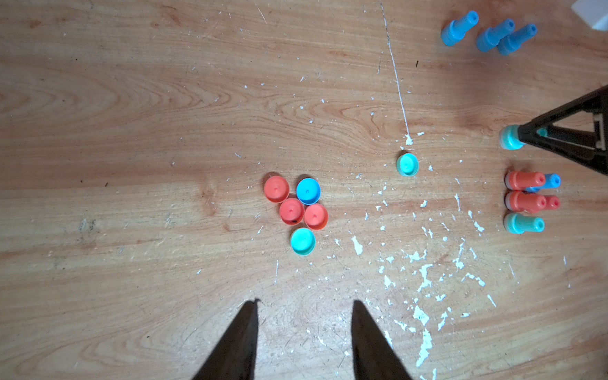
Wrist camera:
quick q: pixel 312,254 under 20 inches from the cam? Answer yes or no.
Yes
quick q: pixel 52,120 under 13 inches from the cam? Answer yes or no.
Yes
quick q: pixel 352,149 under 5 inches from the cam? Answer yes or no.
No
